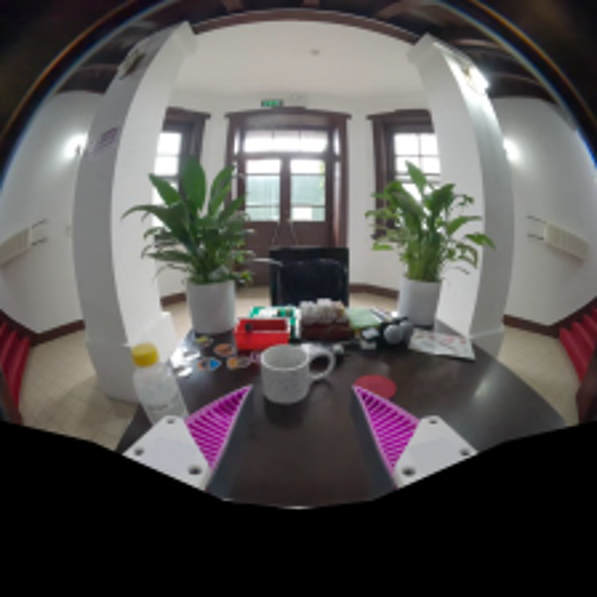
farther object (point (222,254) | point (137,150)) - Point (137,150)
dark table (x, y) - (481,395)
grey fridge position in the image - Grey fridge not visible
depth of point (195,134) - 2.648 m
